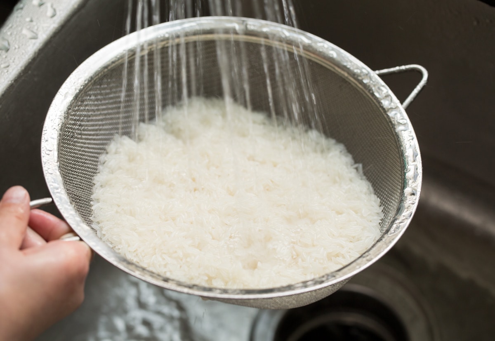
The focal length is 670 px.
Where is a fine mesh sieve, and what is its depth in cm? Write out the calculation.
Pixel: (335, 103)
Edge pixels: (50, 111), (418, 150)
Size in the image = √((418 − 50)² + (150 − 111)²) = 370 px
Physical size ≈ 19.9 cm
Distance = focal length × physical size ÷ size in the image = 670 × 19.9 ÷ 370 = 36.0 cm
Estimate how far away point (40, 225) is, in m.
0.30
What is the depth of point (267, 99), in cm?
41.0
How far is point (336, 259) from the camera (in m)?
0.33
